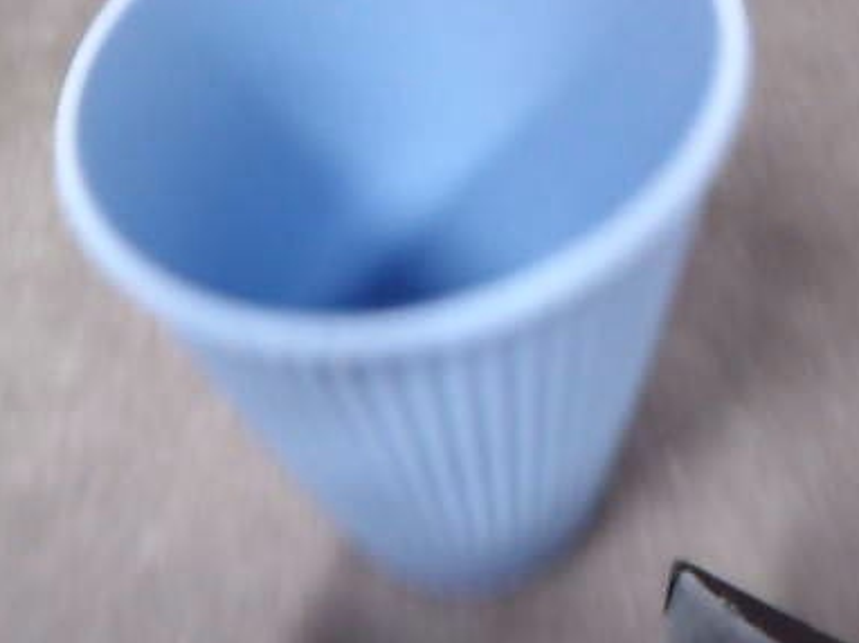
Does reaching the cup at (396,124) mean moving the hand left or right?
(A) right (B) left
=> (A)
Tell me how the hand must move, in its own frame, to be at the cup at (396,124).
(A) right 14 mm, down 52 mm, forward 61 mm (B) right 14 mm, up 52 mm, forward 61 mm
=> (B)
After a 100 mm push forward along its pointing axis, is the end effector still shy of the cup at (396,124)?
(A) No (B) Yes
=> (A)
